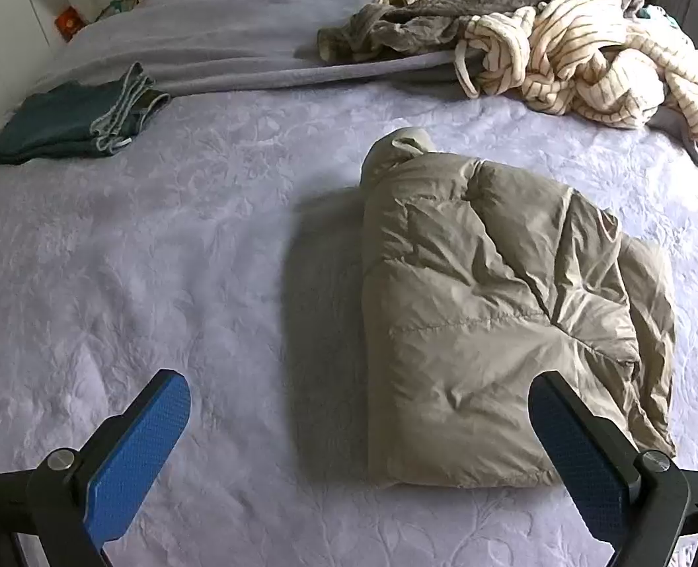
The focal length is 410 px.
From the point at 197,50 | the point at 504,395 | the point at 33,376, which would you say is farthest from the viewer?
the point at 197,50

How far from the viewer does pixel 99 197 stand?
0.572 metres

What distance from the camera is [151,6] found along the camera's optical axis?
0.981 m

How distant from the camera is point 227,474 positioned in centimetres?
35.9

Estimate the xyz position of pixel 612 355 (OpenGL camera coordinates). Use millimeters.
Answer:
(227, -66, -300)

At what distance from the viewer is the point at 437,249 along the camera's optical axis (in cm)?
36.7

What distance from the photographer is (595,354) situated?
30.6cm

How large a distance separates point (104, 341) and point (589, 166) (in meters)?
0.739

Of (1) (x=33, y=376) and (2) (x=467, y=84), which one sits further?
(2) (x=467, y=84)

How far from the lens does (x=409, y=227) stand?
0.383m

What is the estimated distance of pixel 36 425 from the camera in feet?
1.214

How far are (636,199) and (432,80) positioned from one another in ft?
1.367

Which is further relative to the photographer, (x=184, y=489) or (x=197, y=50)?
(x=197, y=50)

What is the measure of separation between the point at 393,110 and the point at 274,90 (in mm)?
231

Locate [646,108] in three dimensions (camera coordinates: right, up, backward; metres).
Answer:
(0.529, 0.301, -0.540)

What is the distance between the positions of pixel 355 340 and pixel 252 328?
11.6cm

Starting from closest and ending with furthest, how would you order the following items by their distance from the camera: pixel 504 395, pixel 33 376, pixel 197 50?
pixel 504 395
pixel 33 376
pixel 197 50

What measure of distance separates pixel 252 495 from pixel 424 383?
19.5cm

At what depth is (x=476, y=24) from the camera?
0.537 meters

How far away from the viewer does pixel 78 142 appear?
629 mm

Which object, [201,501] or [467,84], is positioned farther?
[467,84]

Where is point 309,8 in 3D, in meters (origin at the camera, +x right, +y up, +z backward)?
(-0.100, 0.675, -0.847)

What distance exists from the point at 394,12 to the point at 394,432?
0.643 meters
